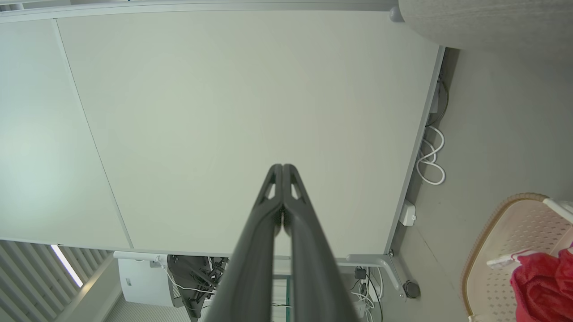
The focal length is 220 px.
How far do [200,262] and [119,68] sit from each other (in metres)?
0.952

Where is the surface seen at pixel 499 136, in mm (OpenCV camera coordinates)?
(529, -58, 515)

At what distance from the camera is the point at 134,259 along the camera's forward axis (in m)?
1.133

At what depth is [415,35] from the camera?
61.6cm

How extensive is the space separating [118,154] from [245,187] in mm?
487

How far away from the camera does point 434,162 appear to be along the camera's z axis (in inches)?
30.11

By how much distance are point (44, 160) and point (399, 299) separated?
5.366 feet

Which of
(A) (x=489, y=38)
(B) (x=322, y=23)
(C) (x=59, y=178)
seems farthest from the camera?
(C) (x=59, y=178)

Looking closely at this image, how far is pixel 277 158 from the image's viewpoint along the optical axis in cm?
79.3

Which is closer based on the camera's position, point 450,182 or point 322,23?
point 322,23

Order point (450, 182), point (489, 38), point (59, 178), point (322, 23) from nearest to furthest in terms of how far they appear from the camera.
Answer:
point (489, 38) → point (322, 23) → point (450, 182) → point (59, 178)

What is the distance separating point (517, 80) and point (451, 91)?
0.222 metres

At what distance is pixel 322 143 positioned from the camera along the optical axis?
0.768 metres

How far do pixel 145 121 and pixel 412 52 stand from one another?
89.0 cm

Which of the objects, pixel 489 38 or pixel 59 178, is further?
pixel 59 178

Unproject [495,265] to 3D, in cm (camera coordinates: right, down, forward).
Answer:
(41.6, 21.0, 40.6)

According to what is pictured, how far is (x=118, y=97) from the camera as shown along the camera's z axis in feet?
2.320

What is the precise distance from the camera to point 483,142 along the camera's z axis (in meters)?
0.563

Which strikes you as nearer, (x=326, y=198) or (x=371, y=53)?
(x=371, y=53)

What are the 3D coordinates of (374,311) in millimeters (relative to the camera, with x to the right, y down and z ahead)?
(521, 896, 1247)

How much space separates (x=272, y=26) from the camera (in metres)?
0.617

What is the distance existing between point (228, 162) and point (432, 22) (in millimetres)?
691

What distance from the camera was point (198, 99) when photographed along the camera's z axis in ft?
2.323
